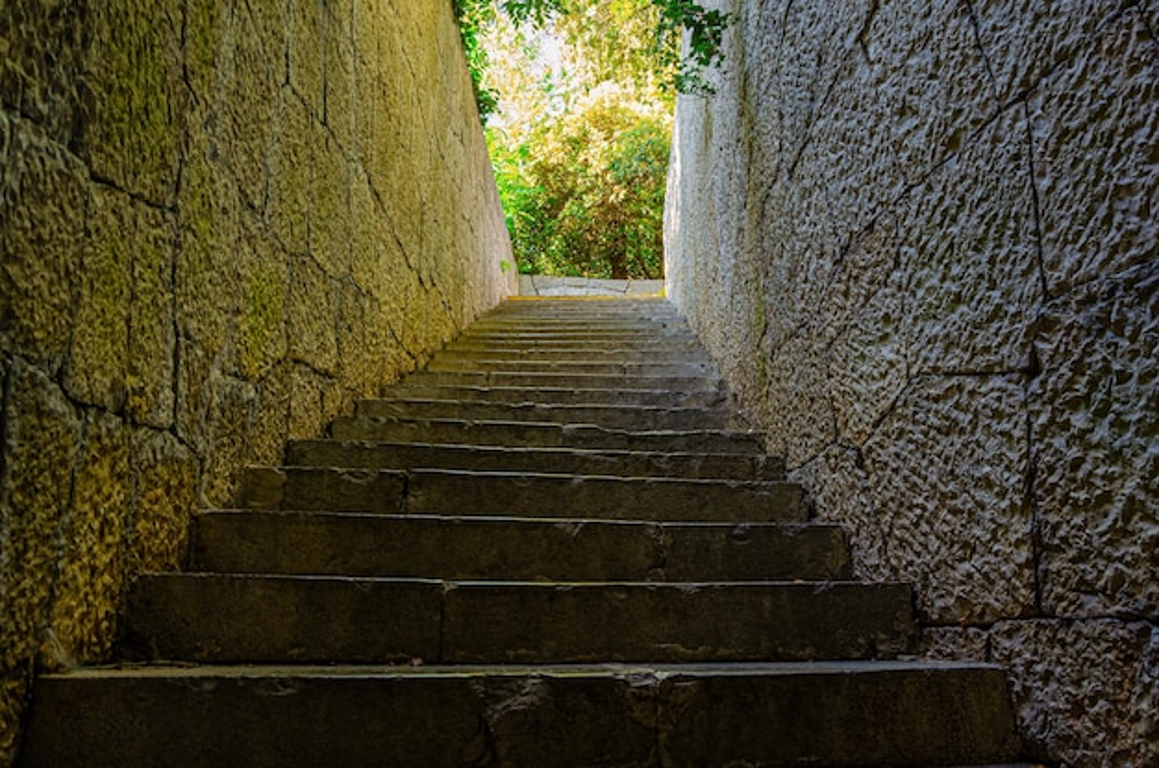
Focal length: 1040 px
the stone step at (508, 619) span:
1.68 m
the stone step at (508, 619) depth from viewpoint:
2.23 m
